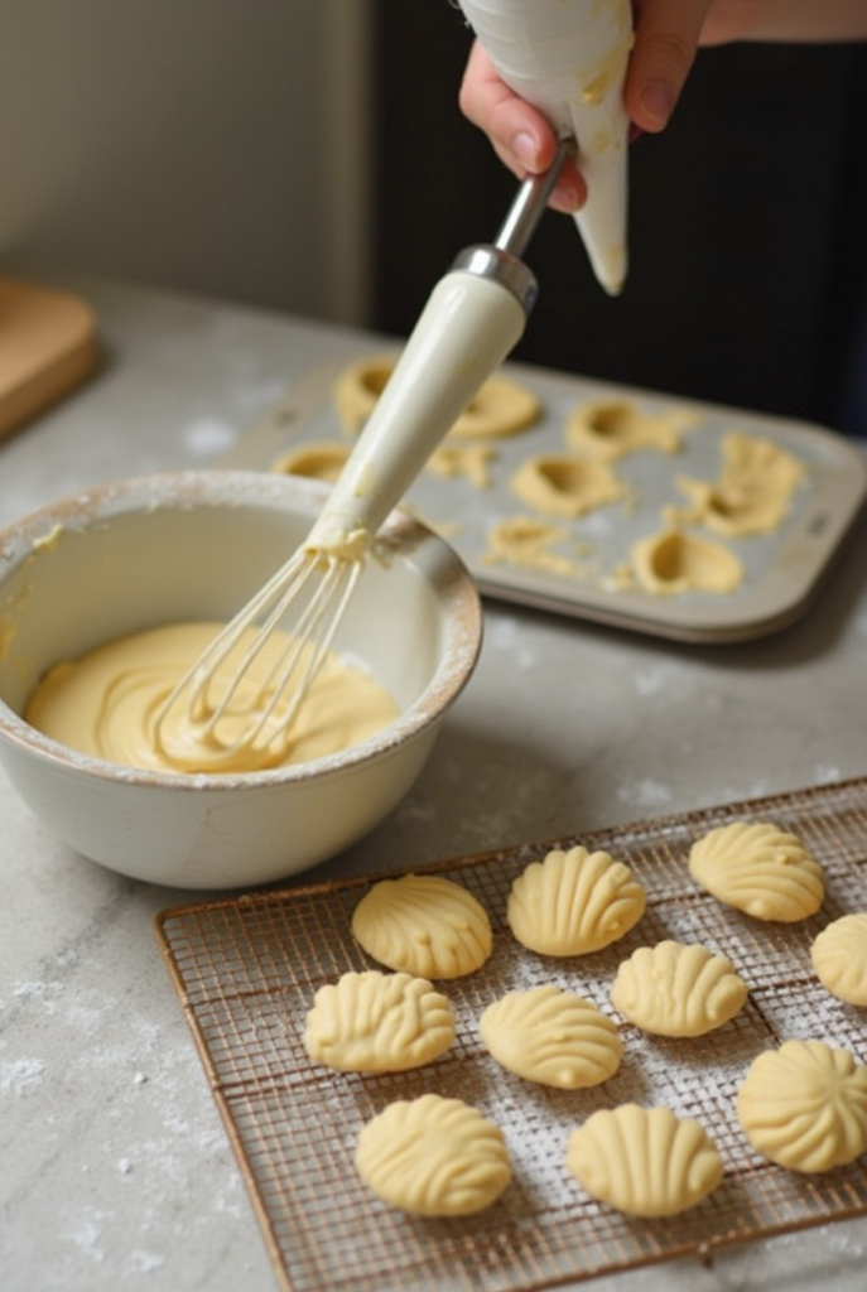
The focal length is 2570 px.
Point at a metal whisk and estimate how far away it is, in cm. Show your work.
Position in the image: (357, 502)
Edges: (192, 766), (569, 141)
Size in the image = √((569 - 192)² + (766 - 141)²) = 730 px
True size ≈ 26.6 cm
Distance from the camera = focal length · true size / size in the image = 2570 · 26.6 / 730 = 93.6 cm
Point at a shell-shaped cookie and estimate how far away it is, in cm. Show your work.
Position in the image: (644, 1161)
Edges: (569, 1147), (721, 1174)
Size in the image = √((721 - 569)² + (1174 - 1147)²) = 154 px
True size ≈ 4.9 cm
Distance from the camera = focal length · true size / size in the image = 2570 · 4.9 / 154 = 81.8 cm
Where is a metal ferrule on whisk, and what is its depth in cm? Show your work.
Position in the image: (516, 236)
Edges: (495, 280), (563, 140)
Size in the image = √((563 - 495)² + (280 - 140)²) = 156 px
True size ≈ 5.8 cm
Distance from the camera = focal length · true size / size in the image = 2570 · 5.8 / 156 = 95.6 cm
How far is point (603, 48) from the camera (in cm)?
90.8
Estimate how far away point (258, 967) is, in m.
0.890
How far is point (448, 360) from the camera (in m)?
0.933
